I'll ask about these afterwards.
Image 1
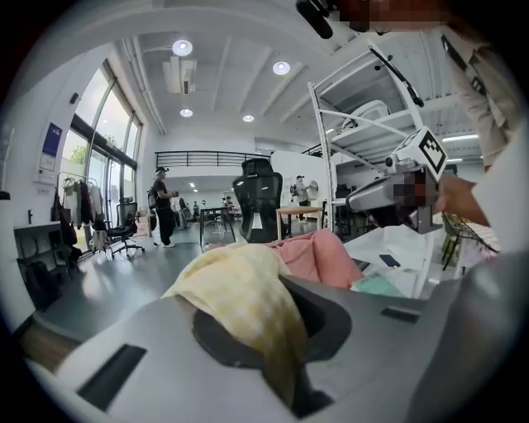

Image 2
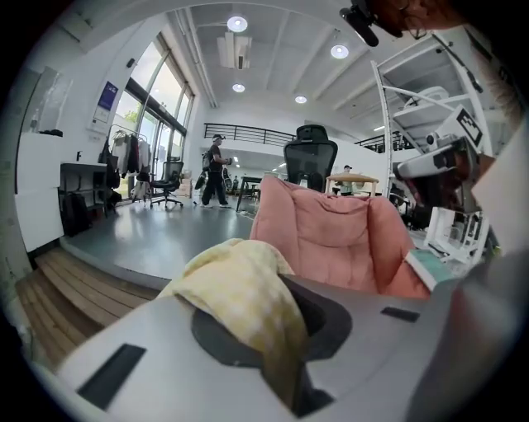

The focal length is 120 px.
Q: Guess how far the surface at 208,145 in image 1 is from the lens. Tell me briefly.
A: It's about 5.51 m away.
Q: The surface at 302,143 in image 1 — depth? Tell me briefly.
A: Depth: 7.84 m.
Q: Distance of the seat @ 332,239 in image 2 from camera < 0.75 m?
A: Yes.
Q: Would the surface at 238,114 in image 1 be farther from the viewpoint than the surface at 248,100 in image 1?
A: Yes.
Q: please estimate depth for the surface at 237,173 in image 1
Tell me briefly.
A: The depth is 6.33 m.
